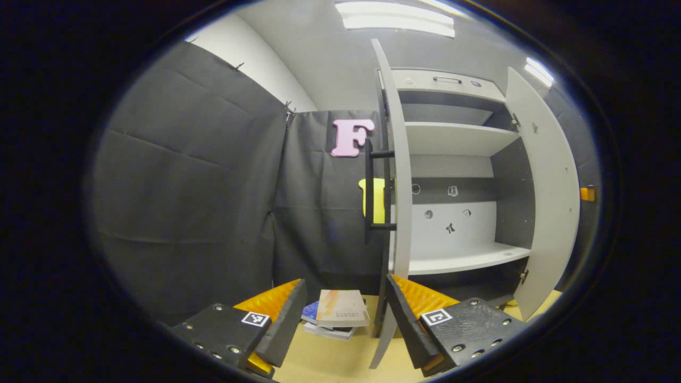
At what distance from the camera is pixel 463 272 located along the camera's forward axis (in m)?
0.490

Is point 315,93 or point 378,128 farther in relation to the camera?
point 315,93

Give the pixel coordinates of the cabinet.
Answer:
(462, 159)

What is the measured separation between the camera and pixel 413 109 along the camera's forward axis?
58.0 centimetres

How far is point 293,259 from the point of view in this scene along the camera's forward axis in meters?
0.971

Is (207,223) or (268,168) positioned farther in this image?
(268,168)

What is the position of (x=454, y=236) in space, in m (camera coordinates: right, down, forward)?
(0.484, 0.205, 0.592)

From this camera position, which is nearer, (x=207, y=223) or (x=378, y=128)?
(x=207, y=223)

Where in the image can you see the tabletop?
(330, 361)

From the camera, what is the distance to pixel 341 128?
3.830 ft

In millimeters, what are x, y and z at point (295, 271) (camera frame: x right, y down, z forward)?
(-292, 558, 953)

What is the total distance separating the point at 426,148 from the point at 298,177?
781 millimetres

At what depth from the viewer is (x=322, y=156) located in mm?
1123

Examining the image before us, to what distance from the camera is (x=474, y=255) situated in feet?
1.394

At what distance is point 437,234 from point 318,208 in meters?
0.683

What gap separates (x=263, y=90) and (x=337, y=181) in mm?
973

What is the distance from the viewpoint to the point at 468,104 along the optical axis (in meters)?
0.444

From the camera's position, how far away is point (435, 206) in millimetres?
634

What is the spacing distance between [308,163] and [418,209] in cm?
76.2
